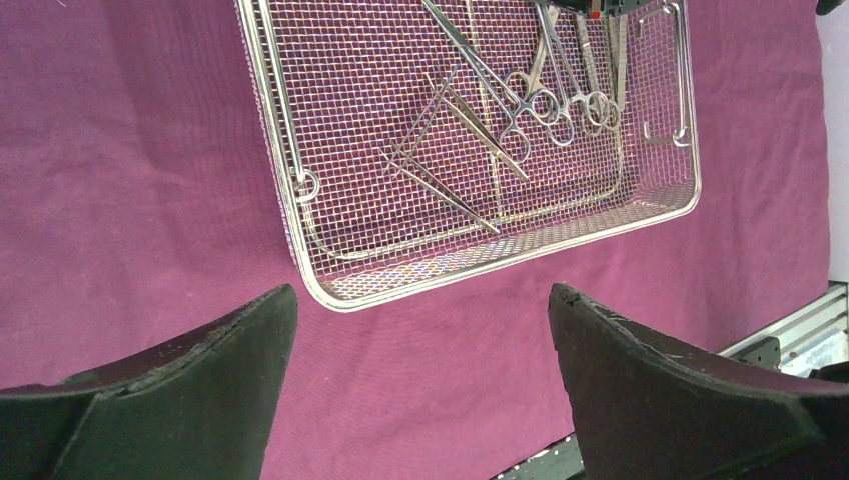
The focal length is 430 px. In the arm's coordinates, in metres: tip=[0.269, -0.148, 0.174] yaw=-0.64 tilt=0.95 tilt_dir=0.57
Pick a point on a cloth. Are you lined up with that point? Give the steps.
Cloth: pixel (142, 237)
Going straight down, the gripper lands at: (319, 263)
Offset right in the picture ≈ -0.102 m
Offset up in the picture ≈ 0.019 m
Picture right, in the arm's axes = (cos(yaw), sin(yaw)) = (cos(-0.64), sin(-0.64)) = (0.802, -0.597)
Picture up, in the arm's axes = (-sin(yaw), cos(yaw)) = (0.597, 0.802)
Move = offset right × picture right + offset up × picture up = -0.102 × (0.802, -0.597) + 0.019 × (0.597, 0.802) = (-0.070, 0.076) m
Target = tip + move = (0.269, -0.148) + (-0.070, 0.076) = (0.199, -0.072) m
Distance to move = √((-0.070)² + 0.076²) = 0.103 m
Lined up (within 0.02 m)? 0.103 ≥ 0.02, so no
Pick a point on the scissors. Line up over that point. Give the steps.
Scissors: pixel (485, 74)
Going straight down, the gripper lands at: (319, 263)
Offset right in the picture ≈ 0.134 m
Offset up in the picture ≈ 0.148 m
Picture right, in the arm's axes = (cos(yaw), sin(yaw)) = (cos(-0.64), sin(-0.64)) = (0.802, -0.597)
Picture up, in the arm's axes = (-sin(yaw), cos(yaw)) = (0.597, 0.802)
Move = offset right × picture right + offset up × picture up = 0.134 × (0.802, -0.597) + 0.148 × (0.597, 0.802) = (0.196, 0.039) m
Target = tip + move = (0.269, -0.148) + (0.196, 0.039) = (0.465, -0.109) m
Distance to move = √(0.196² + 0.039²) = 0.200 m
Lined up already (within 0.02 m)? 0.200 ≥ 0.02, so no
